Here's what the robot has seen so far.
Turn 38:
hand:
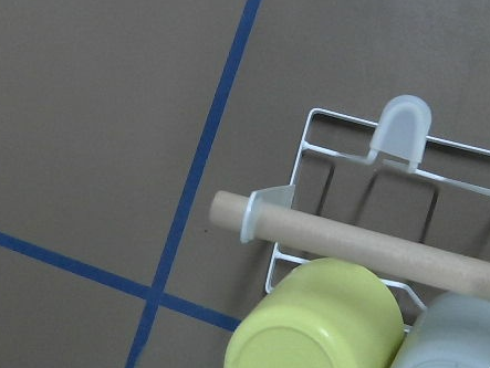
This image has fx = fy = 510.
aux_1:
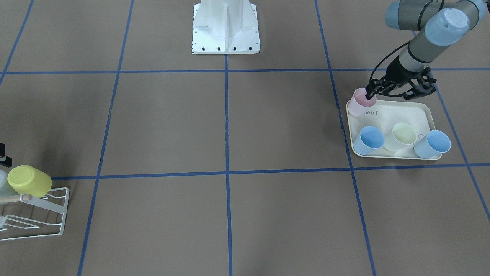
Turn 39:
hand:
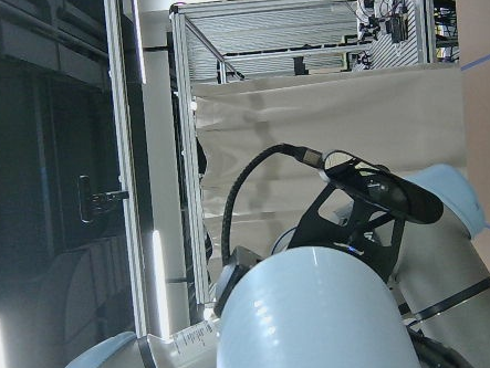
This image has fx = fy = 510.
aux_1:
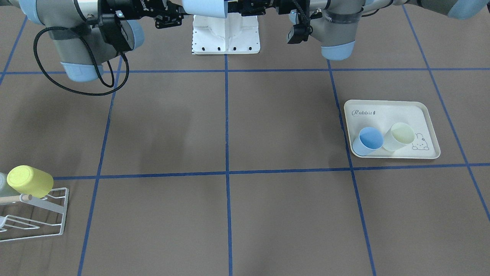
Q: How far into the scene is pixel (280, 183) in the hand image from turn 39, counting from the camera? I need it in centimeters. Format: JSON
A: {"result_cm": 199.2}
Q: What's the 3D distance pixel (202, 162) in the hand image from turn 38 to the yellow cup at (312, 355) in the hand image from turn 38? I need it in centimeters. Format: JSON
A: {"result_cm": 20.0}
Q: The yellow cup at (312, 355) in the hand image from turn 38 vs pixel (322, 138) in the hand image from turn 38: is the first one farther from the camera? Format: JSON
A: {"result": false}
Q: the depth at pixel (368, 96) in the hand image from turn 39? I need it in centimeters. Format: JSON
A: {"result_cm": 189.4}
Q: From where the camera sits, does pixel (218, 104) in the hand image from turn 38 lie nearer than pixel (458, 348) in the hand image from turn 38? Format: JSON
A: {"result": false}
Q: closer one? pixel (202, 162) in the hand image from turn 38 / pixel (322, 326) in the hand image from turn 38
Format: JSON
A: {"result": "pixel (322, 326) in the hand image from turn 38"}
